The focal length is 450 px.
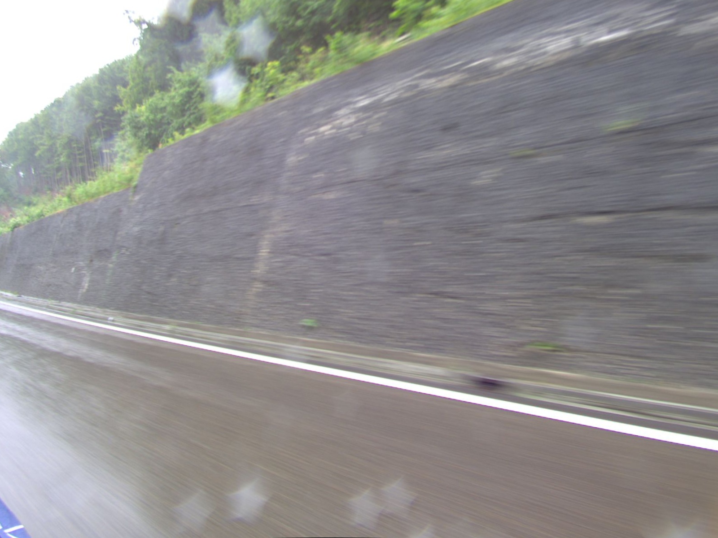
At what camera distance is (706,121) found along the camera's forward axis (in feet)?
19.3

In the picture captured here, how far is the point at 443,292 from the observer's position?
759 centimetres

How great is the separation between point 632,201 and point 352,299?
4.81m

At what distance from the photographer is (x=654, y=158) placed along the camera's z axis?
6.14 meters

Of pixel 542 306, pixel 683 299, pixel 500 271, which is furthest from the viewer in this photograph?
pixel 500 271

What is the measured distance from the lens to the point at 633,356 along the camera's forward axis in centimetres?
569

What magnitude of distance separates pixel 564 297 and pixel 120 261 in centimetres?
1568

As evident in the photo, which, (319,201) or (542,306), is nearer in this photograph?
(542,306)

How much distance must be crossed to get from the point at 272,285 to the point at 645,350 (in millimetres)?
7252

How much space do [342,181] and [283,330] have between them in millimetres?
3421

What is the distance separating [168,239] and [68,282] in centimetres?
945

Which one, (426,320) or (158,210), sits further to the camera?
(158,210)

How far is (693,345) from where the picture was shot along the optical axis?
212 inches

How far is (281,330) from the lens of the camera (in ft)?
32.0

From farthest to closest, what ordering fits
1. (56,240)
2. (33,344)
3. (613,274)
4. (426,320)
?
(56,240) > (33,344) > (426,320) > (613,274)

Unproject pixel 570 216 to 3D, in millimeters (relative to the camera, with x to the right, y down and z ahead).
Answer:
(3011, -727, 6591)

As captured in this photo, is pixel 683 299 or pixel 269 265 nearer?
pixel 683 299

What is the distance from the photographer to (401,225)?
8.49 meters

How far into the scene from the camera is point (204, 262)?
41.4 ft

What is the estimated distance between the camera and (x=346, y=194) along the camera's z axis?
31.3 ft

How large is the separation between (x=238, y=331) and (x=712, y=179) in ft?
29.2

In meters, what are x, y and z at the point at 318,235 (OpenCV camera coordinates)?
(-0.88, -0.71, 9.72)

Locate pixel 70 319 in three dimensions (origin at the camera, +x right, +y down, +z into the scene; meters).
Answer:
(-9.52, 1.64, 14.21)
